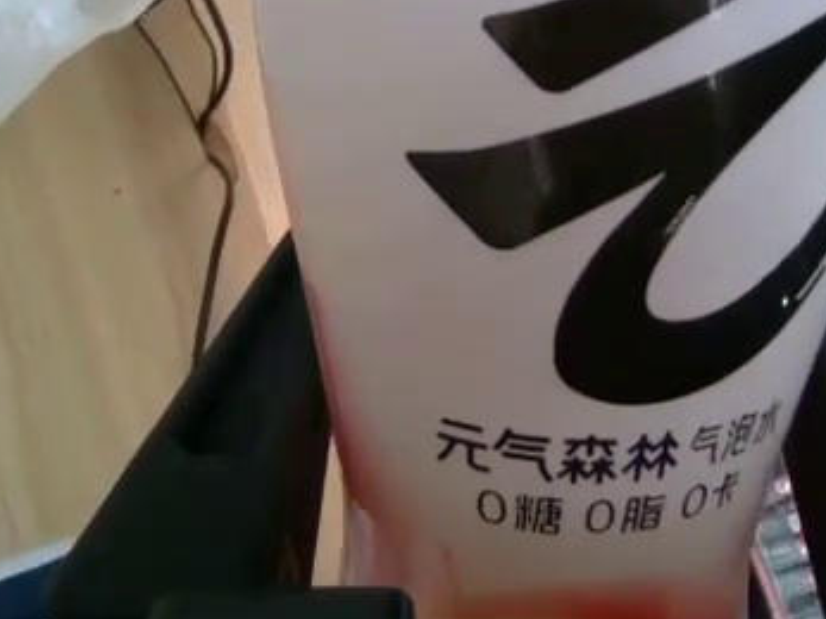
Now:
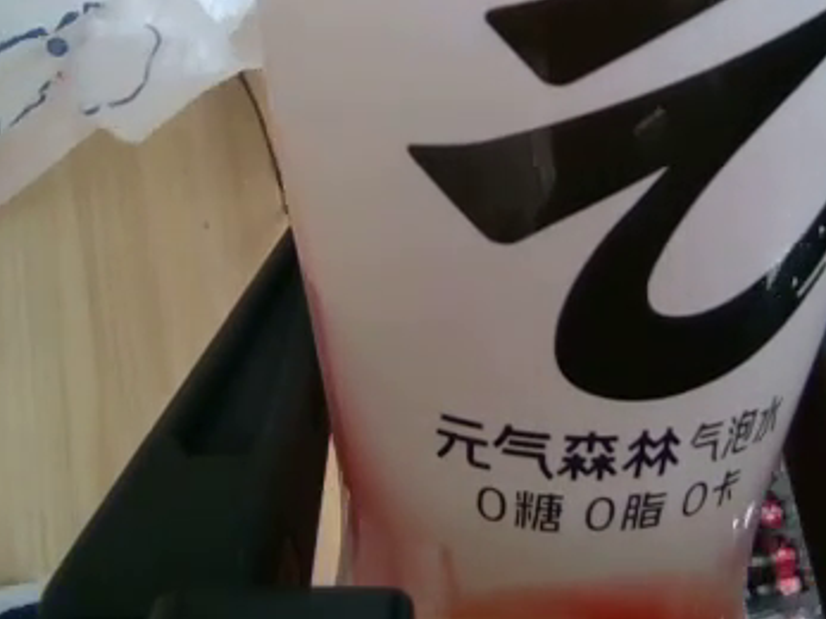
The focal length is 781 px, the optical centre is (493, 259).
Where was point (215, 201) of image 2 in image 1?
[124, 163]
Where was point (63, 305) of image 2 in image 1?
out of view
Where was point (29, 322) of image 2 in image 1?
out of view
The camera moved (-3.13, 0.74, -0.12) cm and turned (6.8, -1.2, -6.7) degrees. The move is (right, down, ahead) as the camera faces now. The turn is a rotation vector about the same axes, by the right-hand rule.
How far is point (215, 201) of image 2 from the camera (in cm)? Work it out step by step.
Match in image 1: (124, 163)
Lens distortion: small
Corrected for the turn = (124, 163) rotated by (-6.8, 1.2, 6.7) degrees = (156, 216)
Disparity in x = 156 - 215 = -59 px
Pixels from centre = 156 - 493 = -337 px
Depth = (focal length · move right - pixels from centre · move ahead) / disparity = (781 · (-3.13) - (-337) · (-0.12)) / (-59) = (-2444.53 - 40.44) / (-59) = -2484.97 / (-59) = 42.1 cm
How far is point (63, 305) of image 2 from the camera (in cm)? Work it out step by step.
Match in image 1: out of view, so can't triangulate
Depth ≈ 26.8 cm
